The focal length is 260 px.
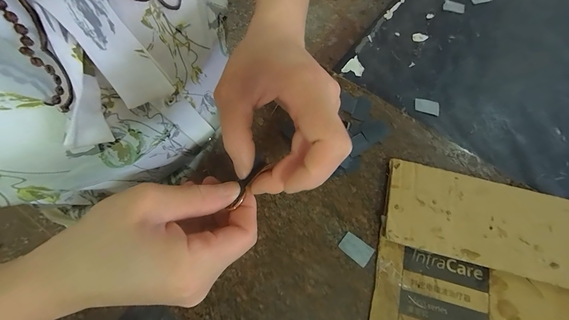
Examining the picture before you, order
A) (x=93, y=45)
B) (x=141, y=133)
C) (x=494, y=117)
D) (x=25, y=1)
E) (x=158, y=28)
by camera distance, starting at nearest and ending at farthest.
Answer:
(x=25, y=1), (x=93, y=45), (x=158, y=28), (x=141, y=133), (x=494, y=117)

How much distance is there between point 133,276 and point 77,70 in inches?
4.49

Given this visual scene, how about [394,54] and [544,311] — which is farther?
[394,54]

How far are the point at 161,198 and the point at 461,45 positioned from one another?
1.357ft

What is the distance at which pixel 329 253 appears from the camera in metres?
0.239

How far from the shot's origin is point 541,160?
0.291 meters

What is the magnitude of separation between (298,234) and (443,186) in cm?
14.9

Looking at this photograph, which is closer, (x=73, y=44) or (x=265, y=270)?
(x=73, y=44)

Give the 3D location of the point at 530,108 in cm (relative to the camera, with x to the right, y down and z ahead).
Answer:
(30.6, -6.4, 31.7)

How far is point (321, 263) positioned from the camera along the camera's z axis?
23.6 cm

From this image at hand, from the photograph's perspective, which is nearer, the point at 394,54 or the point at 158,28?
the point at 158,28

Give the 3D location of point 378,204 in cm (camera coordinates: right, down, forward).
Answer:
(9.4, 4.5, 25.6)

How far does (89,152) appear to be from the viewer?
0.183m

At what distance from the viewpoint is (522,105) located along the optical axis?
0.319m

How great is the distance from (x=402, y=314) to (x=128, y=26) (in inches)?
11.81

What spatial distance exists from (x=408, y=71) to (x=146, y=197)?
336mm

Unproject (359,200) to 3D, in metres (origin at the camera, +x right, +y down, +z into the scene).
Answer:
(0.075, 0.041, 0.257)

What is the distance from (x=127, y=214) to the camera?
132mm

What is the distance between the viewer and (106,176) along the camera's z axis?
0.718 feet

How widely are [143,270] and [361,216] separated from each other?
19.3 centimetres

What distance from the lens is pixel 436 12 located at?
367 mm

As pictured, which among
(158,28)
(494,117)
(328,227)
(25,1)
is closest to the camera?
(25,1)

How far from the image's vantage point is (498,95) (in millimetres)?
325
